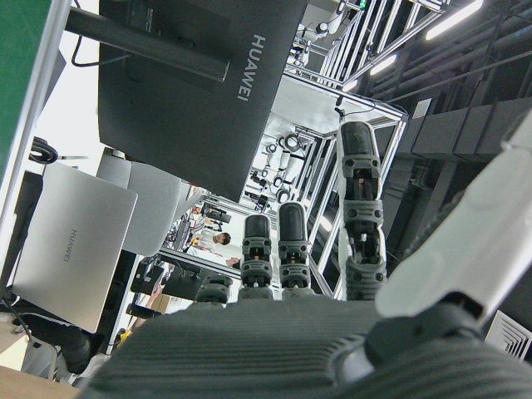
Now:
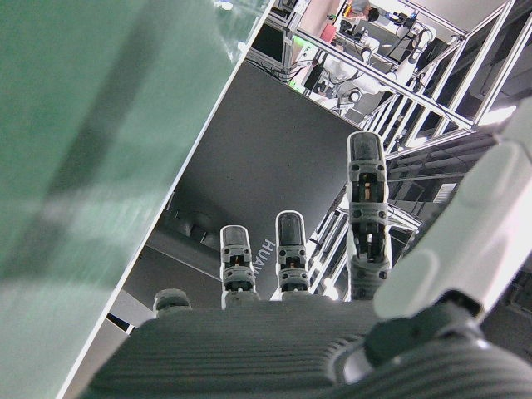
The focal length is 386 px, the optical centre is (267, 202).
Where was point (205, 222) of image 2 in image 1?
[191, 32]
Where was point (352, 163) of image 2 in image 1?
moved
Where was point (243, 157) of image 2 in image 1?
out of view
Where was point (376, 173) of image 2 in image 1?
moved
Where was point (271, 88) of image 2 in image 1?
out of view
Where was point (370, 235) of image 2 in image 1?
moved
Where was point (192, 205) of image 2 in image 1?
[174, 17]
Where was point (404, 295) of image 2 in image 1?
on the gripper
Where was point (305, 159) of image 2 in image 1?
out of view
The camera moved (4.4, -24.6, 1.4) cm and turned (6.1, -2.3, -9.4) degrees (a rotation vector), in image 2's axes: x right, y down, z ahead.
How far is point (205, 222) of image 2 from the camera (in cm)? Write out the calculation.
In image 1: (191, 32)
Lens distortion: small
Corrected for the turn = (191, 32) rotated by (-6.1, 2.3, 9.4) degrees = (234, 71)
Disparity in y = 71 − 222 = -151 px
Pixels from centre = 71 − 202 = -131 px
Depth = (focal length × move down − pixels from centre × move ahead) / disparity = (386 × (-24.6) − (-131) × 1.4) / (-151) = (-9495.6 − (-183.4)) / (-151) = -9312.2 / (-151) = 61.7 cm
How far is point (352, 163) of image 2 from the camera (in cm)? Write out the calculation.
In image 1: it moved, so can't triangulate
Estimated depth ≈ 18.9 cm
